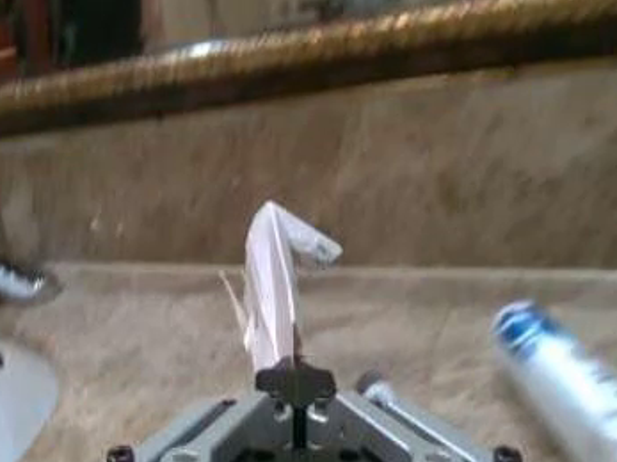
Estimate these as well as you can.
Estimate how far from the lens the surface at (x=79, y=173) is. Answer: About 25.9 in from the camera.
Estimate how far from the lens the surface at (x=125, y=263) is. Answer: About 26.2 in from the camera.
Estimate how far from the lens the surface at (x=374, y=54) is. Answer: About 19.5 in from the camera.
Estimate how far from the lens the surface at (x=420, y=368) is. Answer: About 16.5 in from the camera.
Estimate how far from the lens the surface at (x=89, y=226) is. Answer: About 26.4 in from the camera.
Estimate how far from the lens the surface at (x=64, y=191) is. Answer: About 26.5 in from the camera.
